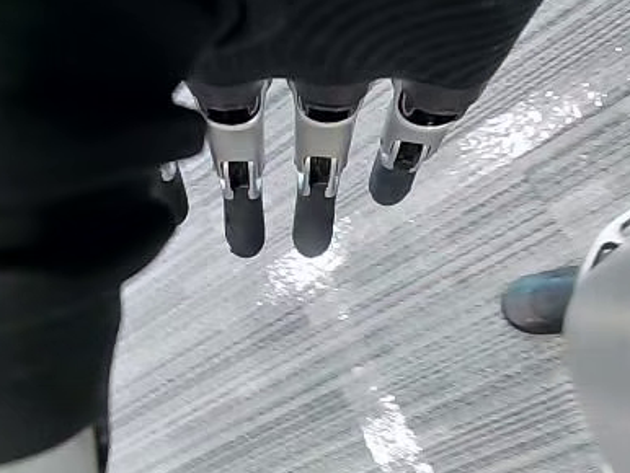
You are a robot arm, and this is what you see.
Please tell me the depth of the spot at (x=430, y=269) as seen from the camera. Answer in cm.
Roughly 55.4 cm.
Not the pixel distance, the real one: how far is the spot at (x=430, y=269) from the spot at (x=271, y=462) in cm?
Roughly 31.0 cm.
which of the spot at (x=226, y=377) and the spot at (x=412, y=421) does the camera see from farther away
The spot at (x=226, y=377).
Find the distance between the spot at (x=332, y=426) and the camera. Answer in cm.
Roughly 57.5 cm.
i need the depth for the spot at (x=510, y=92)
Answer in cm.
Roughly 55.1 cm.
